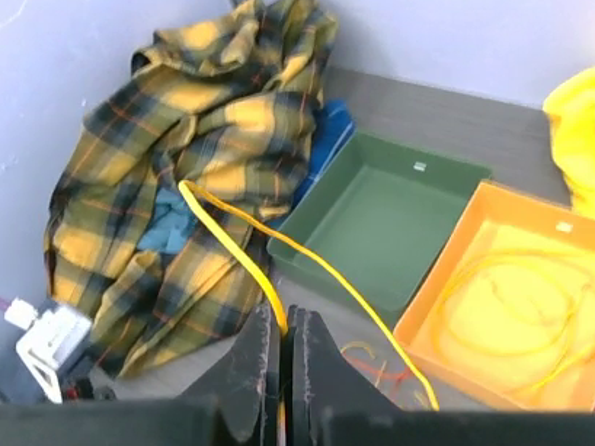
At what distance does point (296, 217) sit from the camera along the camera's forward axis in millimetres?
677

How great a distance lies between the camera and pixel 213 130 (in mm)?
673

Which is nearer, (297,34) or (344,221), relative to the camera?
(344,221)

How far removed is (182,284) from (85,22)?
1.186 feet

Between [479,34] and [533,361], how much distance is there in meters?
0.401

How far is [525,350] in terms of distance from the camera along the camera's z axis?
54.4 centimetres

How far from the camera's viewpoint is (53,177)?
759 mm

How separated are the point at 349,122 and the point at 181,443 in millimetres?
743

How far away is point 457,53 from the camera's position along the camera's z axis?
74.7cm

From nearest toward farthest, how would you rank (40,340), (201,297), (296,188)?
(40,340)
(201,297)
(296,188)

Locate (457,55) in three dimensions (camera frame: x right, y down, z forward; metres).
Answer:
(0.209, -0.217, 0.752)

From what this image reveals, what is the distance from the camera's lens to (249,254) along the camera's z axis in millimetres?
663

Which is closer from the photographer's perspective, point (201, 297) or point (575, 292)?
point (575, 292)

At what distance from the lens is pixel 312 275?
2.039ft

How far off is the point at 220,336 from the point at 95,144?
258 millimetres

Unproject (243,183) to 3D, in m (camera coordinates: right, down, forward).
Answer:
(-0.062, -0.045, 0.668)

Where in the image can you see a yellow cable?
(205,217)

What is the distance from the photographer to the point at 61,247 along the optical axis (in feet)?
2.198
